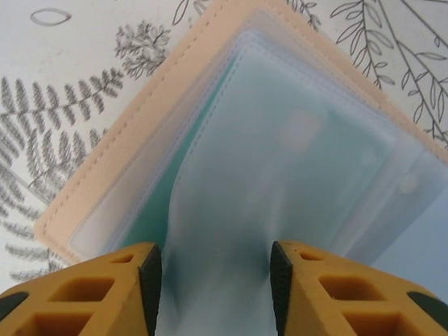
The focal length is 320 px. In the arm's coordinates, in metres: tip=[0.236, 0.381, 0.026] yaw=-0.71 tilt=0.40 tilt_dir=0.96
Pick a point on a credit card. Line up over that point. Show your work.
Credit card: pixel (143, 219)
Where the gripper would land: (217, 248)
Error right in the picture ~ -0.024 m
Error up in the picture ~ 0.008 m
Picture right, in the arm's axes = (cos(yaw), sin(yaw)) = (cos(-0.71), sin(-0.71)) = (0.758, -0.652)
Picture up, in the arm's axes = (-sin(yaw), cos(yaw)) = (0.652, 0.758)
Move = error right * picture right + error up * picture up = -0.024 * (0.758, -0.652) + 0.008 * (0.652, 0.758) = (-0.013, 0.022) m
Goal = tip + move = (0.236, 0.381) + (-0.013, 0.022) = (0.223, 0.403) m
Distance to move = sqrt((-0.013)**2 + 0.022**2) = 0.026 m
Lined up already (within 0.02 m)? 0.026 >= 0.02, so no
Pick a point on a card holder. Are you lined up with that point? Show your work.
Card holder: pixel (141, 103)
Where the gripper would land: (217, 248)
Error right in the picture ~ -0.023 m
Error up in the picture ~ 0.046 m
Picture right, in the arm's axes = (cos(yaw), sin(yaw)) = (cos(-0.71), sin(-0.71)) = (0.758, -0.652)
Picture up, in the arm's axes = (-sin(yaw), cos(yaw)) = (0.652, 0.758)
Move = error right * picture right + error up * picture up = -0.023 * (0.758, -0.652) + 0.046 * (0.652, 0.758) = (0.013, 0.050) m
Goal = tip + move = (0.236, 0.381) + (0.013, 0.050) = (0.249, 0.431) m
Distance to move = sqrt(0.013**2 + 0.050**2) = 0.052 m
Lined up (within 0.02 m)? 0.052 >= 0.02, so no
